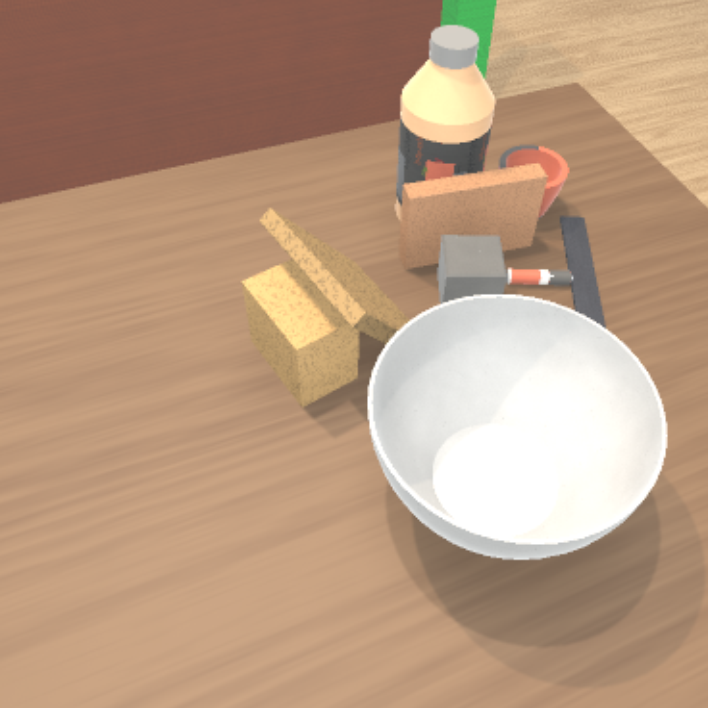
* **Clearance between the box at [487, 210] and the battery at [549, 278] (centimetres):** 2.4
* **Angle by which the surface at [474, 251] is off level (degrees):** 0
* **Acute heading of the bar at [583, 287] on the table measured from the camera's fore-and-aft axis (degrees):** 4
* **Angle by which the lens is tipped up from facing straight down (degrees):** 38
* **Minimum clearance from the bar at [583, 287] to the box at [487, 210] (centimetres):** 2.5
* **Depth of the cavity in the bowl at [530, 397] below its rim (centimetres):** 7.2
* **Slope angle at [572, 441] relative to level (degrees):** 52
